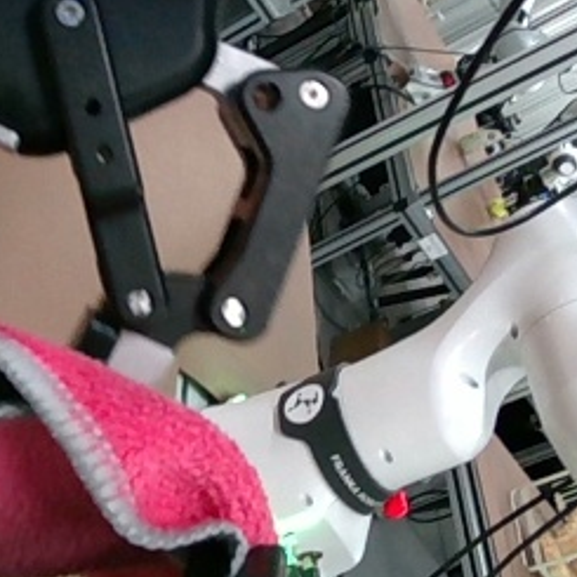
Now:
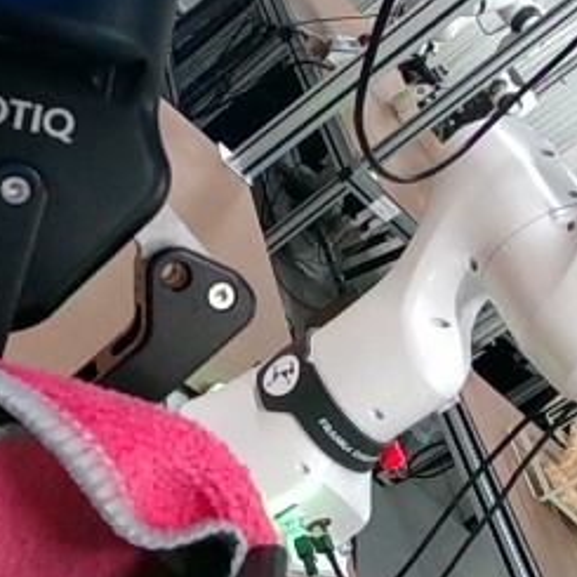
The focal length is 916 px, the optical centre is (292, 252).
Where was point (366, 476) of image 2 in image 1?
[366, 519]
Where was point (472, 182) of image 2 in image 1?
[529, 253]
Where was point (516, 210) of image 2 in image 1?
[567, 286]
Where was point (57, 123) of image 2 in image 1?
moved
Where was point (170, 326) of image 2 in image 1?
moved
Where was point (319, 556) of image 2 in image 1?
out of view
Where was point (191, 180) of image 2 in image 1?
hidden
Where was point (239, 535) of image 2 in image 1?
on the gripper
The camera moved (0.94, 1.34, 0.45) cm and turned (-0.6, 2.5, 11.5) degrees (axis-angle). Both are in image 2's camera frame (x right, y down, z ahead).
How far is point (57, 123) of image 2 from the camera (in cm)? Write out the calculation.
In image 1: it moved, so can't triangulate
Depth by eye ≈ 18.3 cm
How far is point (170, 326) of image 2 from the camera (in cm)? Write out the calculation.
In image 1: it moved, so can't triangulate
Depth by eye ≈ 21.0 cm
